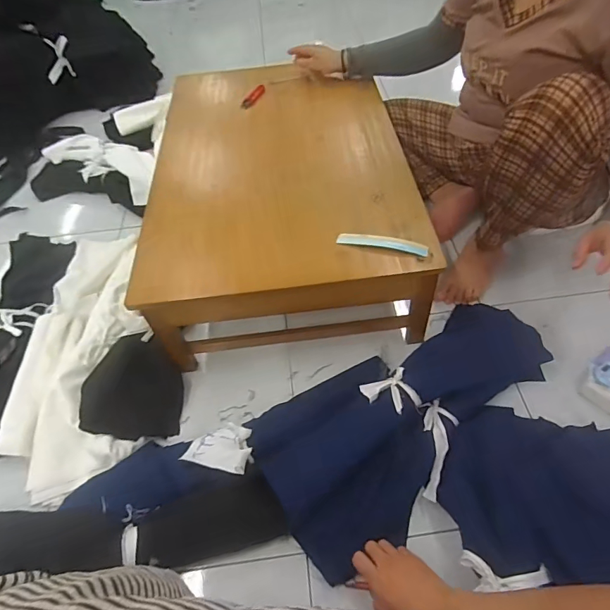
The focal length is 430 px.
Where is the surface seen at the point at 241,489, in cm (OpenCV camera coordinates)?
(-9.4, 27.5, 63.3)

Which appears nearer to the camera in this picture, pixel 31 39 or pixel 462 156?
pixel 462 156

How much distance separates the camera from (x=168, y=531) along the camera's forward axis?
60.9 cm

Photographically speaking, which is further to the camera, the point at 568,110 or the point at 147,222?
the point at 147,222

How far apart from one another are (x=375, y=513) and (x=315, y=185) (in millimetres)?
565

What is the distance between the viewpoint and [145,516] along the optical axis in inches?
24.56

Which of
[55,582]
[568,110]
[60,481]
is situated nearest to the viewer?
[55,582]

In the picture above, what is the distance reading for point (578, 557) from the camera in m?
0.496

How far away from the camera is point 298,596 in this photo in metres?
0.584

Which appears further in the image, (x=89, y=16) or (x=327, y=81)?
(x=89, y=16)

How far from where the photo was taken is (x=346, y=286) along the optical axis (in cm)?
67.9

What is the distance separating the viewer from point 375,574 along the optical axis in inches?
20.70

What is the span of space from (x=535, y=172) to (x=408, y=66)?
0.496m

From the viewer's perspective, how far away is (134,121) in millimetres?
1352

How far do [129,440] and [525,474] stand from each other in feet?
2.029

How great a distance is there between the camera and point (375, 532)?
0.582 meters

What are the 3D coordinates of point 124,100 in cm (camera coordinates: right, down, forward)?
(-62.2, -70.7, 156.5)

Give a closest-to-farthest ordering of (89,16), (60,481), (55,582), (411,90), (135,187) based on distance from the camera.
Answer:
(55,582) → (60,481) → (135,187) → (411,90) → (89,16)

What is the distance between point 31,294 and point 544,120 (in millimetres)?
998

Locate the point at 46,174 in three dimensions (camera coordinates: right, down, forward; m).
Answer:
(-0.722, -0.364, 1.268)

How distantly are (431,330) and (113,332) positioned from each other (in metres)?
0.625

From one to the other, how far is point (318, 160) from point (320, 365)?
1.317 feet

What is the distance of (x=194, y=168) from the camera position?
876 mm
